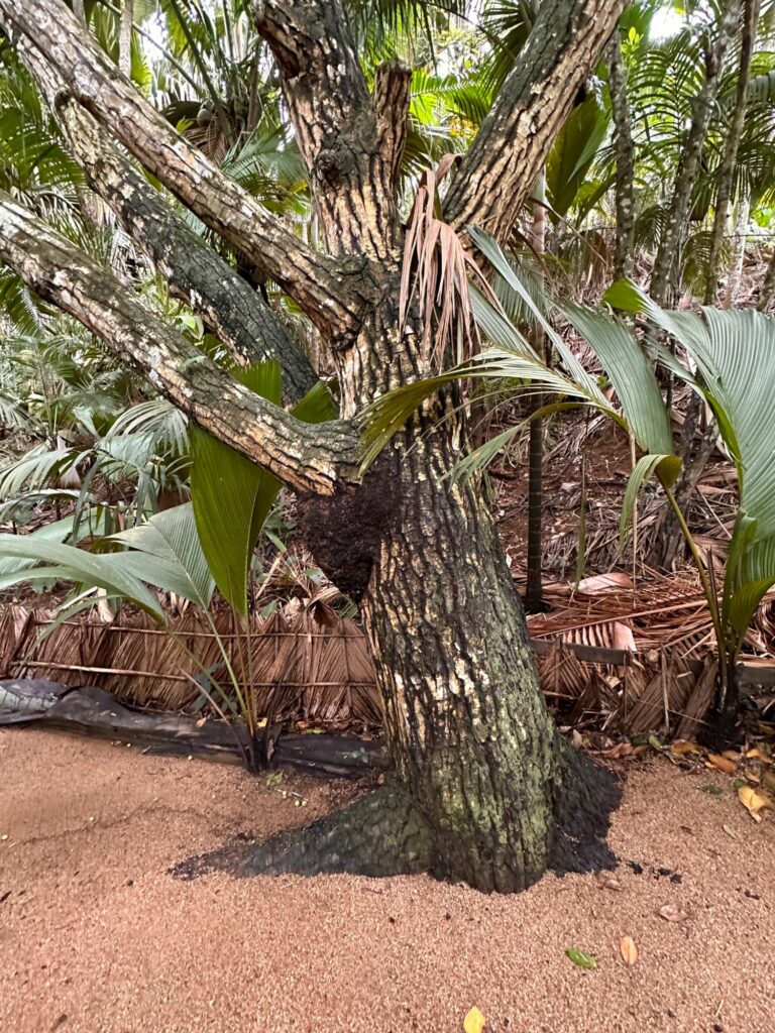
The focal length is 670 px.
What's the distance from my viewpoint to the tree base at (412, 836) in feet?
7.6

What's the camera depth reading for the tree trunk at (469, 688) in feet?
7.4

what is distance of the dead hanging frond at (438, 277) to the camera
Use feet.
7.8

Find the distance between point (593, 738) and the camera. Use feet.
9.8

